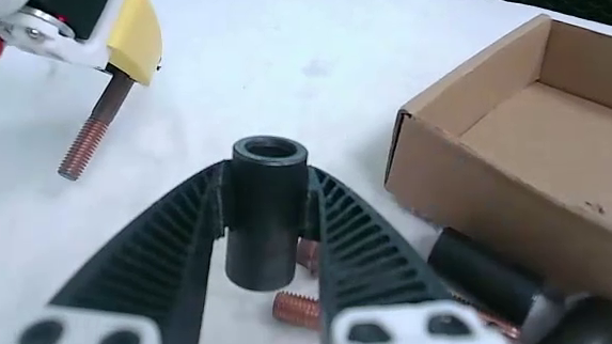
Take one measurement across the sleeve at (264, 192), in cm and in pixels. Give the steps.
Real size ≈ 4.1 cm
Edges: (258, 290), (269, 136)
Apparent size = √((269 − 258)² + (290 − 136)²) = 154 px
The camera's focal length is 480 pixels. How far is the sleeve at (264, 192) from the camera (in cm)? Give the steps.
Depth = focal length × real size ÷ apparent size = 480 × 4.1 ÷ 154 = 12.8 cm
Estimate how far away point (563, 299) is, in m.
0.171
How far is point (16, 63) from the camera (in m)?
0.334
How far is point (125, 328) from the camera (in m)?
0.074
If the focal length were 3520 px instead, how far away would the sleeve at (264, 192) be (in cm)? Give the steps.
Depth = focal length × real size ÷ apparent size = 3520 × 4.1 ÷ 154 = 93.7 cm
